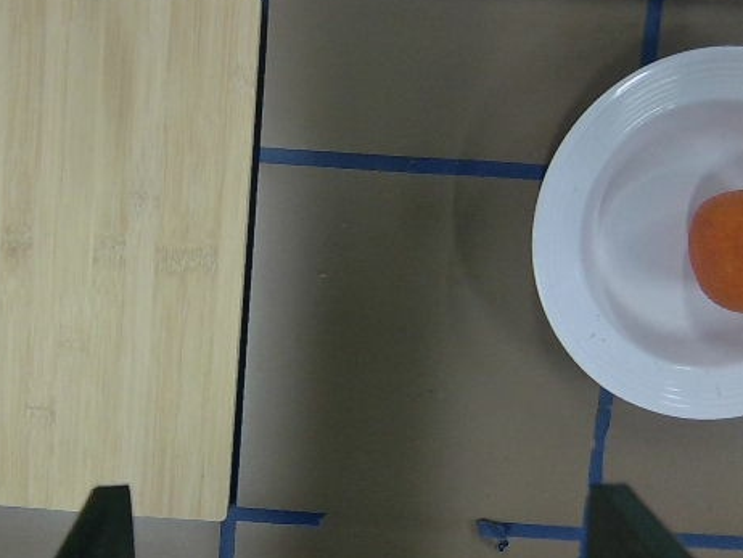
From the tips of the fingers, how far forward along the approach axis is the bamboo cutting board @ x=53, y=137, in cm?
Approximately 29.8 cm.
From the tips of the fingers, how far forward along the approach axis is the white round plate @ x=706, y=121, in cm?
Approximately 29.8 cm.
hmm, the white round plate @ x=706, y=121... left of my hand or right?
It's right for the white round plate @ x=706, y=121.
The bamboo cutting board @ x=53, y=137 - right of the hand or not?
No.
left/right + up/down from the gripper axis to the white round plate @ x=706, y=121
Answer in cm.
Move 23.0 cm right and 9.3 cm up.
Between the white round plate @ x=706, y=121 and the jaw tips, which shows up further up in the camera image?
The white round plate @ x=706, y=121 is further up in the camera image.
